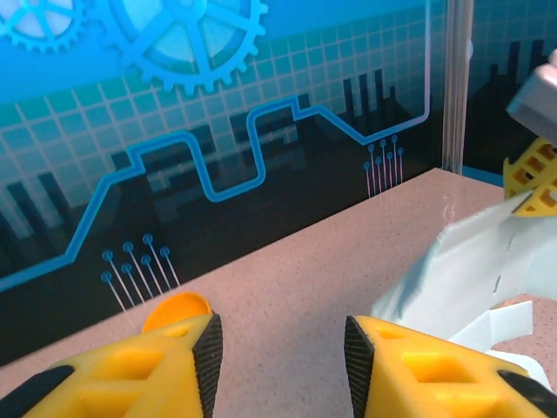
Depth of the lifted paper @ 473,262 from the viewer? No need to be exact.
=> Looks like 26 cm.
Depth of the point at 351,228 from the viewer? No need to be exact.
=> Looks like 75 cm.
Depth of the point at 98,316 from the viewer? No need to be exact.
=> Looks like 64 cm.
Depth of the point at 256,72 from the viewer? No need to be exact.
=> Looks like 62 cm.
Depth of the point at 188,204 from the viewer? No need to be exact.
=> Looks like 65 cm.
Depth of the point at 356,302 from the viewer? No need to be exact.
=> Looks like 56 cm.
